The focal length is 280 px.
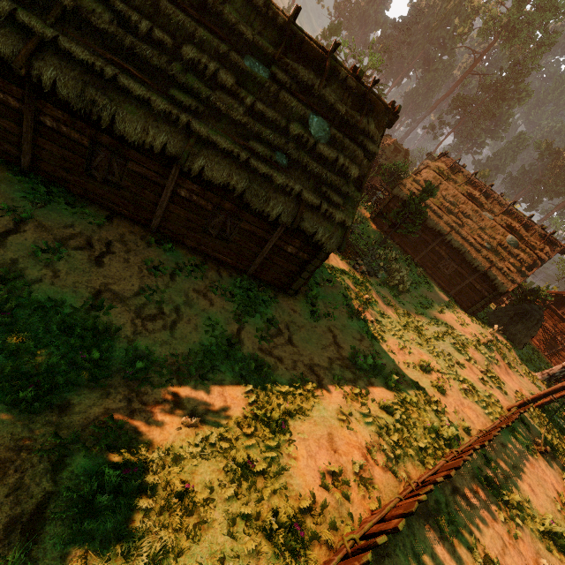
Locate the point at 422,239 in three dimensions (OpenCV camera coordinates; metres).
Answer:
(12.34, -3.77, 24.91)

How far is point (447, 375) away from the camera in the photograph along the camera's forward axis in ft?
41.5

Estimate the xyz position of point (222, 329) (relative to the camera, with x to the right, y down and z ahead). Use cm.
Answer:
(-191, 151, 905)

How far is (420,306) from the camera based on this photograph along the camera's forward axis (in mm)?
19812

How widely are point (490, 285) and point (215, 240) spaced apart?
2212cm

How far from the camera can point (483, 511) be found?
748cm

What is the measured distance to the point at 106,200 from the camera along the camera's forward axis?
31.9 ft

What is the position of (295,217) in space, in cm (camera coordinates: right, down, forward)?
(44, -224, 977)

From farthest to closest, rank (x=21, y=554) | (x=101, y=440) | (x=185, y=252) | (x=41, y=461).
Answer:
(x=185, y=252), (x=101, y=440), (x=41, y=461), (x=21, y=554)

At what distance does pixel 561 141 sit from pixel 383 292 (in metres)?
98.6

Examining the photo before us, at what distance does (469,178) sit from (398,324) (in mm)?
17653

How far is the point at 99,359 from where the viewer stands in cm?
649

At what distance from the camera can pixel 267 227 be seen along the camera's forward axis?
10.5 meters

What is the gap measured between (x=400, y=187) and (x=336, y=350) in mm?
19993

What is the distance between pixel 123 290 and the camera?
8.06 metres

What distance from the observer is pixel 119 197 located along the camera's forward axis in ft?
31.7

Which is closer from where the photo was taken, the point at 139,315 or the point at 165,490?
the point at 165,490

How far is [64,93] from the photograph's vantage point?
7391 millimetres

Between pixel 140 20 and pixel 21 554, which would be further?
pixel 140 20

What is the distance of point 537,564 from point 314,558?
275 inches

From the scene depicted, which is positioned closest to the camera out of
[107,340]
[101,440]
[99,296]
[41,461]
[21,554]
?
[21,554]

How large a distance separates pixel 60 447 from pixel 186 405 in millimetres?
2396

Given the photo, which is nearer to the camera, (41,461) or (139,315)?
(41,461)
